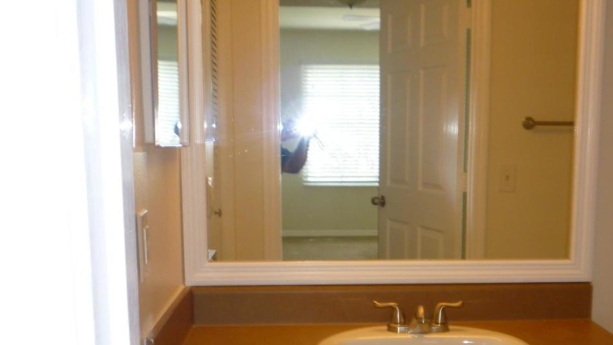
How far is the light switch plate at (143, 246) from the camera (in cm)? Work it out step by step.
Edges: (141, 209), (142, 282)
Physical size ~ 13.4 cm
Apparent size = sqrt((142 - 141)**2 + (282 - 209)**2) = 73 px
Focal length ~ 750 px
Distance = focal length * physical size / apparent size = 750 * 13.4 / 73 = 137.7 cm
